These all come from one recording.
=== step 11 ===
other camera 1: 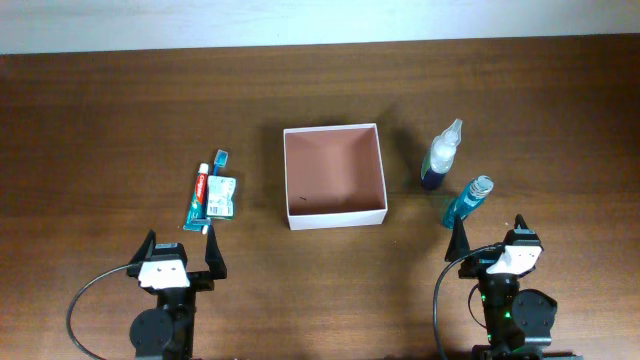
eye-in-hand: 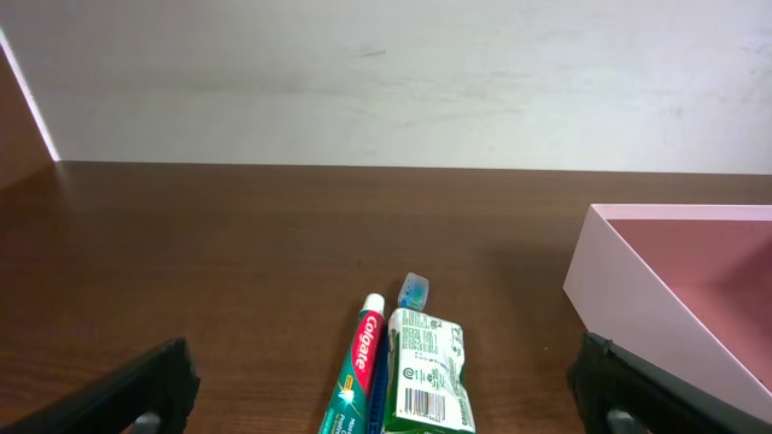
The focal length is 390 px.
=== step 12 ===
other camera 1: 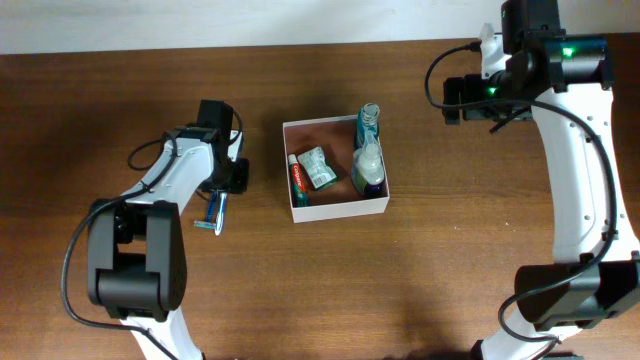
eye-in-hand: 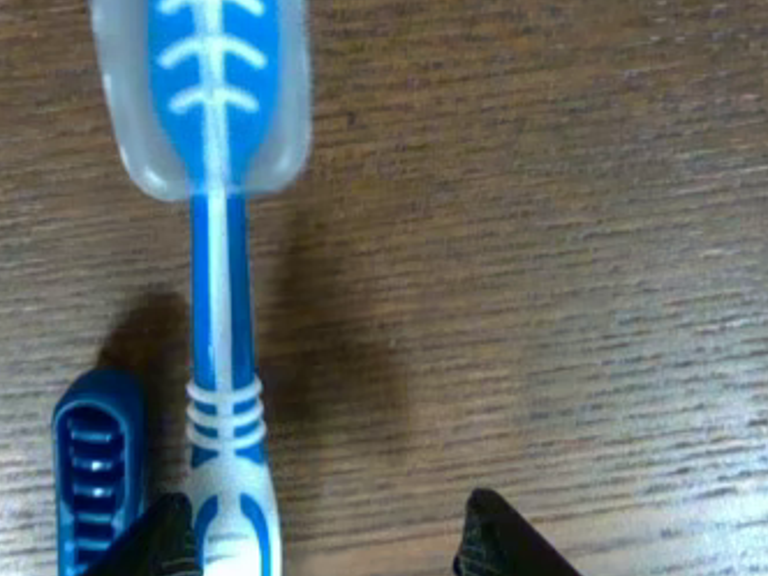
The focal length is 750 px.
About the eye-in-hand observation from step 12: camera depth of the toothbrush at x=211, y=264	9.0 cm
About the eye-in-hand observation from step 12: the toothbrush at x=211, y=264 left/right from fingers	Left 1.4 cm
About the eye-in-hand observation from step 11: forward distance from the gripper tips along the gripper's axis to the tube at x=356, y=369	12.5 cm
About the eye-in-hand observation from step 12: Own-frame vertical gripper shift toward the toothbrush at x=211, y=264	Up
